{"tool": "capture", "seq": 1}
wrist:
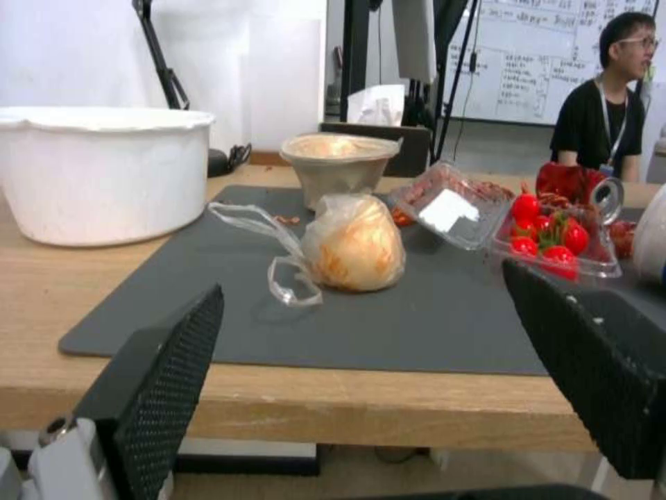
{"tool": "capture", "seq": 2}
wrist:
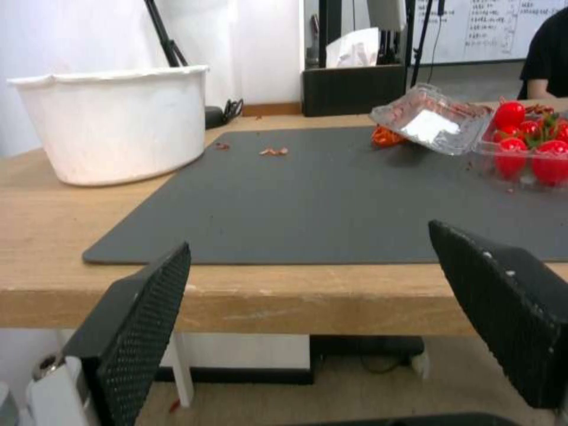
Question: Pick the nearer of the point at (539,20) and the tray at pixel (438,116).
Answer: tray at pixel (438,116)

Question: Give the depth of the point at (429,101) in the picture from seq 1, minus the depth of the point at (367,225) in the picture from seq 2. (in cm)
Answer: 182.5

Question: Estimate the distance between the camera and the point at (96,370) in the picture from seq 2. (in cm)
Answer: 6.6

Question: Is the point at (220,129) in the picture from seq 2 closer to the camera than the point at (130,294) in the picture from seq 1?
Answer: No.

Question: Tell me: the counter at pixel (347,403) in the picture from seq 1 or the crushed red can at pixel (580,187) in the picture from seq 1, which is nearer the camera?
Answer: counter

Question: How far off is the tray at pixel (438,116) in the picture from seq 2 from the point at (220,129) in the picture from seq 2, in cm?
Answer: 40.2

